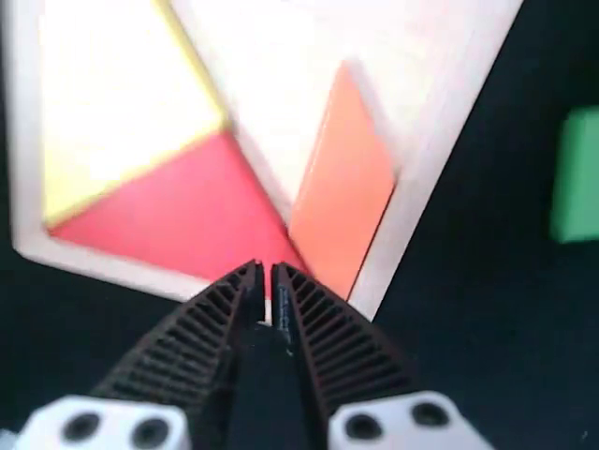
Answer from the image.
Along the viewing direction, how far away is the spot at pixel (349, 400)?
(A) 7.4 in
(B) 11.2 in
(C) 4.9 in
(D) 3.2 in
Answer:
D
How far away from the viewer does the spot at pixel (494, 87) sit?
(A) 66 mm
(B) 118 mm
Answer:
B
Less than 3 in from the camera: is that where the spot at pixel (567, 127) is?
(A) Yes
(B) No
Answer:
B
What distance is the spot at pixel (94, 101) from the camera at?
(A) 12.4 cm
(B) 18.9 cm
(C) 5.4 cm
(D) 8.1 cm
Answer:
A
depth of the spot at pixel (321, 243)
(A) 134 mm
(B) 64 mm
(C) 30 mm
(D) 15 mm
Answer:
A
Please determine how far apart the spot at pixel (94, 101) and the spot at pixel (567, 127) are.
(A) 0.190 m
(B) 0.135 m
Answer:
B
